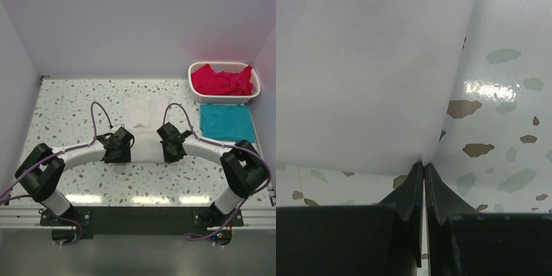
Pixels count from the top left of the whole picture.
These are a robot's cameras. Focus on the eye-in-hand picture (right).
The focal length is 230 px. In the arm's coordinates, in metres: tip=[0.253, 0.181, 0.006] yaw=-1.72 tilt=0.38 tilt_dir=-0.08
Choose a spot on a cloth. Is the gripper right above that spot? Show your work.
Cloth: at (347, 87)
Going straight down, the gripper lands at: (424, 166)
Offset right in the image ≈ -0.043 m
Offset up in the image ≈ 0.054 m
Image right, in the arm's axes = (cos(yaw), sin(yaw)) = (cos(-1.72), sin(-1.72)) = (-0.149, -0.989)
Image up, in the arm's axes = (-sin(yaw), cos(yaw)) = (0.989, -0.149)
Move = offset right · image right + offset up · image up = -0.043 · (-0.149, -0.989) + 0.054 · (0.989, -0.149) = (0.060, 0.034) m
New position = tip + move = (0.253, 0.181) + (0.060, 0.034) = (0.313, 0.215) m
Distance to move = √(0.060² + 0.034²) = 0.069 m
Lined up (within 0.02 m)? 0.069 ≥ 0.02, so no
